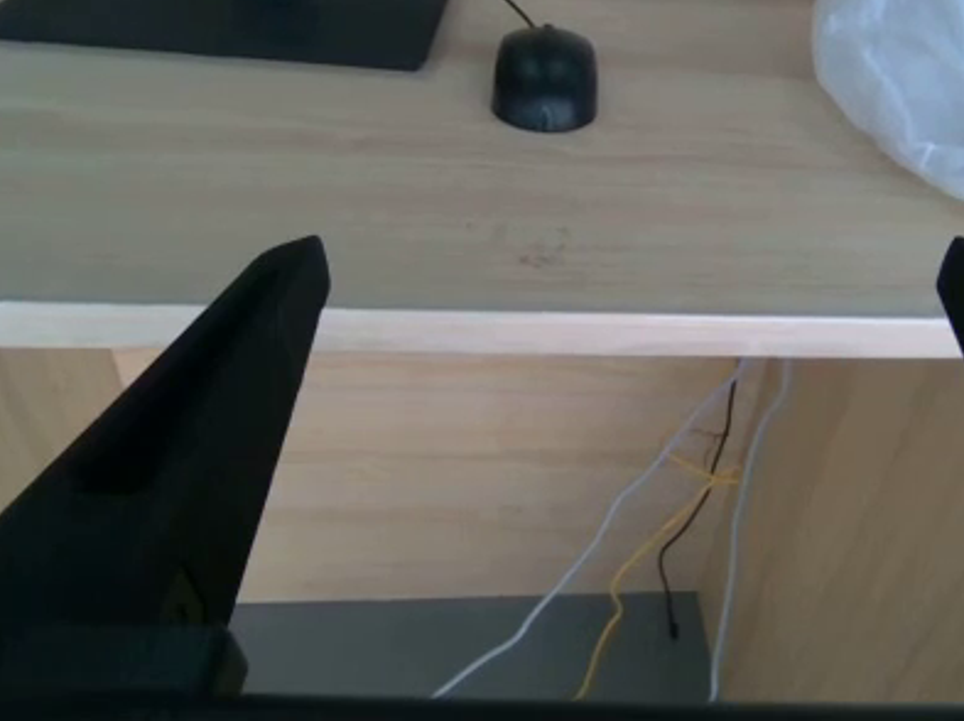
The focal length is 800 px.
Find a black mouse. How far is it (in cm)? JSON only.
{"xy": [545, 69], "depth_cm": 38.4}
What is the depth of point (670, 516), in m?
1.059
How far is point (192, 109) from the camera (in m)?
0.366
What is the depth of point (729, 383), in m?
0.921
